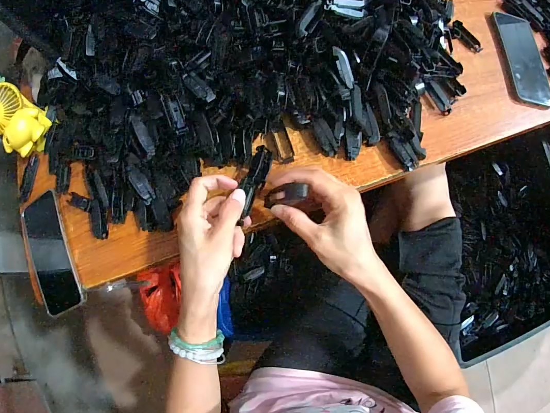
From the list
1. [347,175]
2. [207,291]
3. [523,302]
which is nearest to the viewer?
[207,291]

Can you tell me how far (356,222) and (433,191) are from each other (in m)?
0.261

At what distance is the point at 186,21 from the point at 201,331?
34.3 cm

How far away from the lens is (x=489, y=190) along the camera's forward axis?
0.671 meters

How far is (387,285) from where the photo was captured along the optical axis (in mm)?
285

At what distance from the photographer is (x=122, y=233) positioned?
1.201 ft

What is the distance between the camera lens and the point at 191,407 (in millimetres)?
294

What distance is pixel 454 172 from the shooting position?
0.702 m

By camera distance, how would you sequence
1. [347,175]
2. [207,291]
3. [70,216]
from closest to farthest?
[207,291] < [347,175] < [70,216]

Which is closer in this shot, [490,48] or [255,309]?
[490,48]

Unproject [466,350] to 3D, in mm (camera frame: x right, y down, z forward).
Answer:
(448, 340, 594)

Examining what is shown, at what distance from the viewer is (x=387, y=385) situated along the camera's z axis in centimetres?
39.2

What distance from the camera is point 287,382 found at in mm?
396

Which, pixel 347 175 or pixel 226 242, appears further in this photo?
pixel 347 175

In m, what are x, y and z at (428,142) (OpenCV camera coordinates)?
(0.178, -0.076, 0.336)

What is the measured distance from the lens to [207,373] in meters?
0.305

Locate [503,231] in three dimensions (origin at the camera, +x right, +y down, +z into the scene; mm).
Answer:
(564, 59, 638)

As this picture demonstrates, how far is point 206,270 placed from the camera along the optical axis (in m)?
0.276

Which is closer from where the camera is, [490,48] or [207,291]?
[207,291]

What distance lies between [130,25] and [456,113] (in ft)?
1.391

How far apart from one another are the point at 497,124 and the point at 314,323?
43.0 centimetres

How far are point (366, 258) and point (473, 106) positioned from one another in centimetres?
25.3

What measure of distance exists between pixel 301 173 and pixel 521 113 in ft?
1.079
